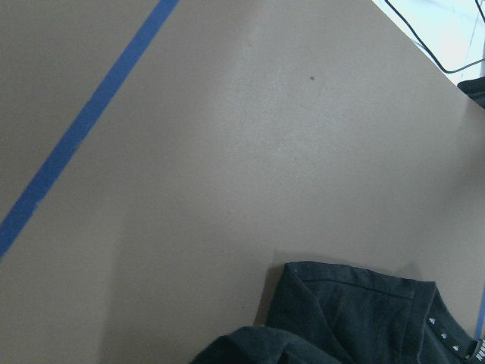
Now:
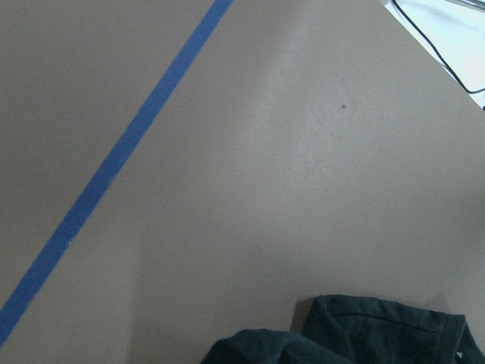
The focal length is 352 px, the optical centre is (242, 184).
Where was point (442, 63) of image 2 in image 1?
[416, 41]
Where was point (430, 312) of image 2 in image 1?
[402, 280]
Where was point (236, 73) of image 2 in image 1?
[203, 42]
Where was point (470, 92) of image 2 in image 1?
[446, 71]
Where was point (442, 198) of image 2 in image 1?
[413, 169]
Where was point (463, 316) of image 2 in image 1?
[434, 283]
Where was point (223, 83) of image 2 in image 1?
[190, 53]
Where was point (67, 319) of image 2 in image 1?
[33, 280]
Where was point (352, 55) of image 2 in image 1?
[321, 28]
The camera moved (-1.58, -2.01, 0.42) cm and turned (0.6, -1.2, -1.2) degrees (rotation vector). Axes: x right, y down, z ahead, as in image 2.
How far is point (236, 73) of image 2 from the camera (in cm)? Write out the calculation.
Same point in image 1: (203, 42)
Lens distortion: small
Without the rotation = (203, 42) rotated by (-0.6, 1.2, 1.2) degrees = (214, 46)
Shift in y = 46 - 73 = -27 px
Pixels from centre = 46 - 184 = -138 px
Depth = (focal length · move down - pixels from centre · move ahead) / shift = (352 · (-2.01) - (-138) · 0.42) / (-27) = (-707.52 - (-57.96)) / (-27) = -649.56 / (-27) = 24.1 cm
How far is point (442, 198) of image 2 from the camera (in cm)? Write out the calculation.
Same point in image 1: (413, 169)
Lens distortion: small
Without the rotation = (413, 169) rotated by (-0.6, 1.2, 1.2) degrees = (422, 176)
Shift in y = 176 - 198 = -22 px
Pixels from centre = 176 - 184 = -8 px
Depth = (focal length · move down - pixels from centre · move ahead) / shift = (352 · (-2.01) - (-8) · 0.42) / (-22) = (-707.52 - (-3.36)) / (-22) = -704.16 / (-22) = 32.0 cm
